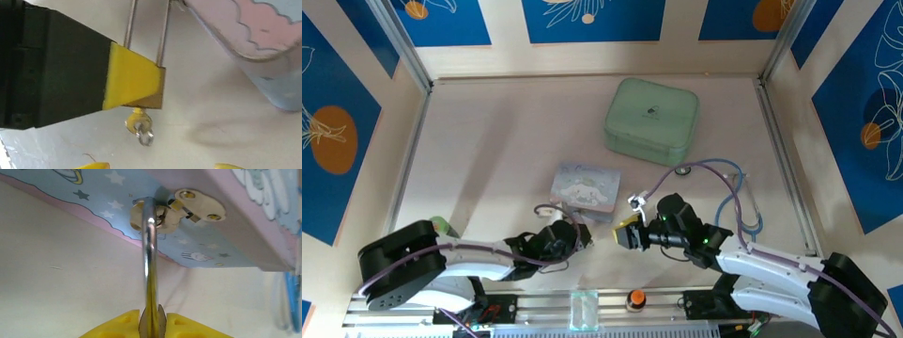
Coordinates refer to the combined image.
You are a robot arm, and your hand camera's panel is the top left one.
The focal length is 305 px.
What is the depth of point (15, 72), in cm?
14.9
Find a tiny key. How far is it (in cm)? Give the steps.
Location: (139, 125)
Opposite edges: (130, 114), (152, 138)
Size in the image = √((152 - 130)² + (138 - 114)²) = 33 px
True size ≈ 2.2 cm
Distance = focal length · true size / size in the image = 305 · 2.2 / 33 = 20.3 cm
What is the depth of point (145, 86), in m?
0.169
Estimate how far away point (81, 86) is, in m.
0.149
